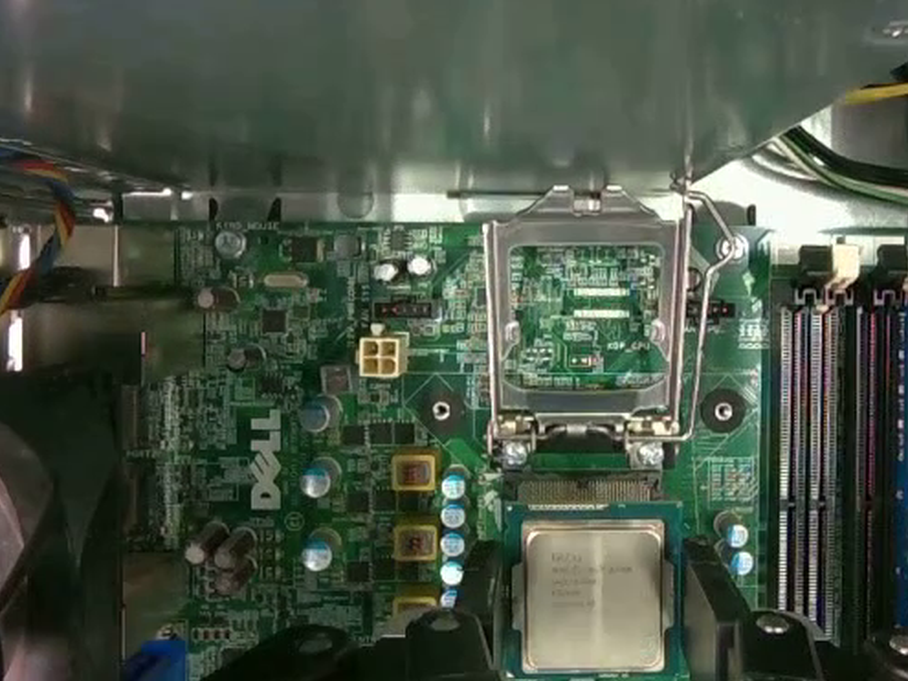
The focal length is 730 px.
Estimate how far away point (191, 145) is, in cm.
13.1
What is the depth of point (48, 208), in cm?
16.4
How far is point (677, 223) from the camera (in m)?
0.171
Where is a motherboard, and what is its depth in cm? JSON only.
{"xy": [325, 474], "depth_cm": 18.3}
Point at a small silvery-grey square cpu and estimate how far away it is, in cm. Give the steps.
Location: (591, 571)
Edges: (594, 522), (594, 670)
Apparent span = 670 − 522 = 148 px
True span ≈ 3.2 cm
Depth = focal length × true span / apparent span = 730 × 3.2 / 148 = 15.8 cm
